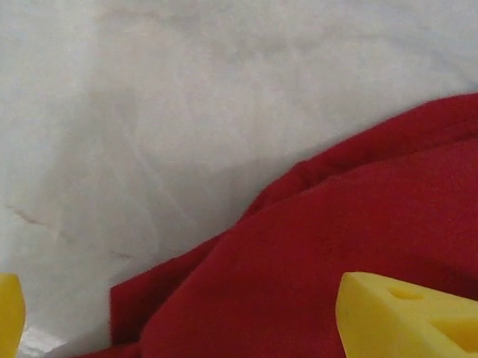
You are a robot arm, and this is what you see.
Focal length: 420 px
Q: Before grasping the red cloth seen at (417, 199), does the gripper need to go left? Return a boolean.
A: false
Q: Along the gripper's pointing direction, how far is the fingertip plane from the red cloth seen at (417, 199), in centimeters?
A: approx. 5.6 cm
